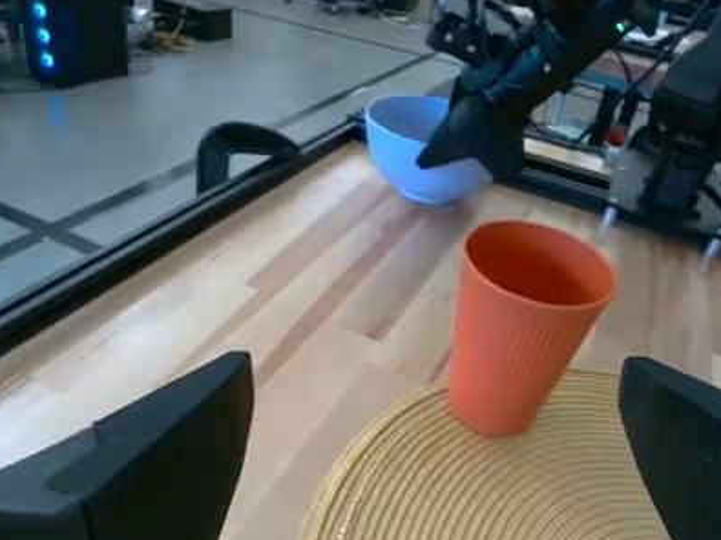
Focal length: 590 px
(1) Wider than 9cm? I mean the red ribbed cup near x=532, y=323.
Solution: no
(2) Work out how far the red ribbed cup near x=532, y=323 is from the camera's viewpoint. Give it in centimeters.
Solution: 29.5cm
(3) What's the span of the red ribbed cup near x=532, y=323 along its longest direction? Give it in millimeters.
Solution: 123mm
